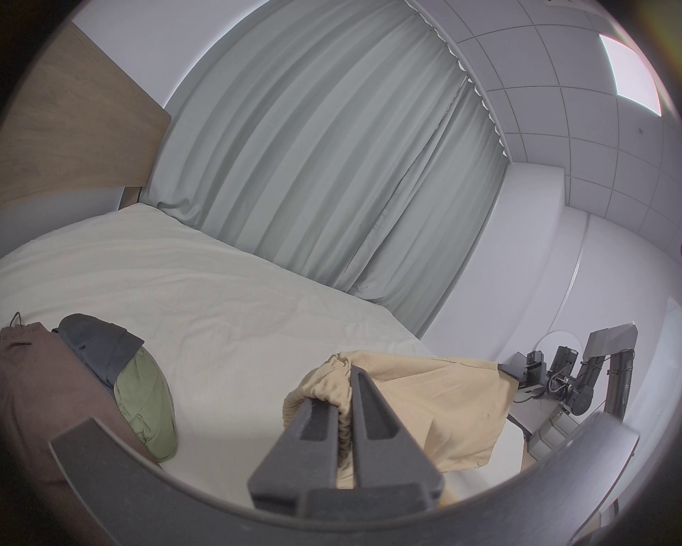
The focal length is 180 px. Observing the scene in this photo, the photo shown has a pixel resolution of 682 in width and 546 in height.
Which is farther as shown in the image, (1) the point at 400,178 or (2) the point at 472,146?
(2) the point at 472,146

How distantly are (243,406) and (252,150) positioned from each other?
3.594 feet

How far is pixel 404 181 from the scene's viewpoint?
1233 millimetres

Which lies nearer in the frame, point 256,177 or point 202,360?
point 202,360

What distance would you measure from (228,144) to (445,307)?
243.3cm

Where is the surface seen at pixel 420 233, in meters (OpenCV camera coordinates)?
(0.689, -0.351, 1.506)

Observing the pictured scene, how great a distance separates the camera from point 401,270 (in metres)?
1.558

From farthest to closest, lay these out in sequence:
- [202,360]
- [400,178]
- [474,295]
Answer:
[474,295] → [400,178] → [202,360]

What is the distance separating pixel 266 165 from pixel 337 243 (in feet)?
2.213

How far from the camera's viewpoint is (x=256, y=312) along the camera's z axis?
0.541 metres

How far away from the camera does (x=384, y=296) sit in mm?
1621

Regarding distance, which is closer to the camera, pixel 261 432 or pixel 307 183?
pixel 261 432

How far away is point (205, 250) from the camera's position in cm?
69.3

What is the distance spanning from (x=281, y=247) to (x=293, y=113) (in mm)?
803

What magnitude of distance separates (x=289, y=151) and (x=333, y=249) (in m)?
0.689

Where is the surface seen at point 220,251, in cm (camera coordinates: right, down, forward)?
(-57.6, -10.3, 78.0)

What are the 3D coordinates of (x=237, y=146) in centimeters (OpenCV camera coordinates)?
(-54.9, -67.2, 77.5)

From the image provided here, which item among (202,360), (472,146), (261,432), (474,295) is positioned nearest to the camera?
(261,432)

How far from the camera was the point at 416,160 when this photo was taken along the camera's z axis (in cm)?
121.9

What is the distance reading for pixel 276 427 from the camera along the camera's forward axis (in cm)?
25.1

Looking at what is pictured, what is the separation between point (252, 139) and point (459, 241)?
200.3 centimetres

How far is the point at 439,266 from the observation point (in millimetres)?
1746

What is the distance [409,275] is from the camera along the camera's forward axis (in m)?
1.634
